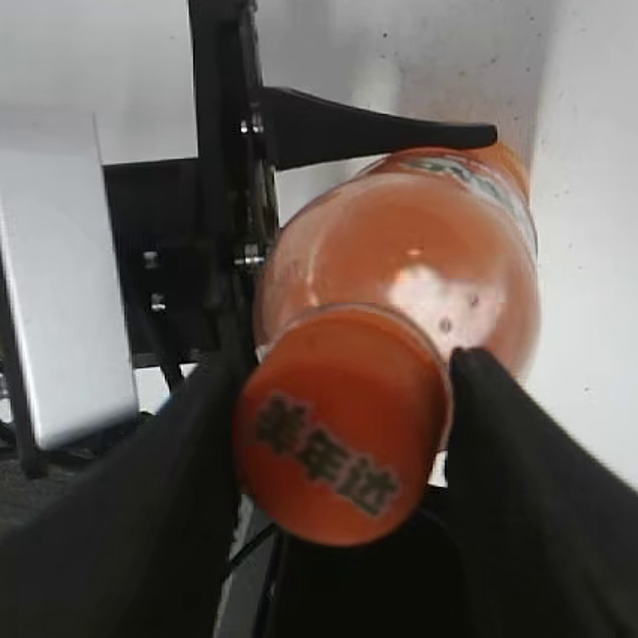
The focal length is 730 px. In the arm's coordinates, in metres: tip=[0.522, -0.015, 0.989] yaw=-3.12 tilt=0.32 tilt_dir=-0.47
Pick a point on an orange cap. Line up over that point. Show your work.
Orange cap: pixel (343, 414)
Spot straight below the gripper: (348, 405)
Offset right in the image ≈ 0.003 m
Offset up in the image ≈ 0.007 m
Image right, in the arm's axes = (cos(yaw), sin(yaw)) = (cos(-3.12), sin(-3.12)) = (-1.000, -0.022)
Image up, in the arm's axes = (-sin(yaw), cos(yaw)) = (0.022, -1.000)
Move = offset right * image right + offset up * image up = 0.003 * (-1.000, -0.022) + 0.007 * (0.022, -1.000) = (-0.003, -0.007) m
Target = tip + move = (0.522, -0.015) + (-0.003, -0.007) = (0.519, -0.022) m
Length of the move = sqrt((-0.003)^2 + (-0.007)^2) = 0.008 m
Already lined up (within 0.02 m)? 0.008 < 0.02, so yes
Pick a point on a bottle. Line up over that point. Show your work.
Bottle: pixel (406, 267)
Spot straight below the gripper: (348, 405)
Offset right in the image ≈ 0.003 m
Offset up in the image ≈ 0.016 m
Image right, in the arm's axes = (cos(yaw), sin(yaw)) = (cos(-3.12), sin(-3.12)) = (-1.000, -0.022)
Image up, in the arm's axes = (-sin(yaw), cos(yaw)) = (0.022, -1.000)
Move = offset right * image right + offset up * image up = 0.003 * (-1.000, -0.022) + 0.016 * (0.022, -1.000) = (-0.003, -0.016) m
Target = tip + move = (0.522, -0.015) + (-0.003, -0.016) = (0.519, -0.031) m
Length of the move = sqrt((-0.003)^2 + (-0.016)^2) = 0.016 m
Already lined up (within 0.02 m)? 0.016 < 0.02, so yes
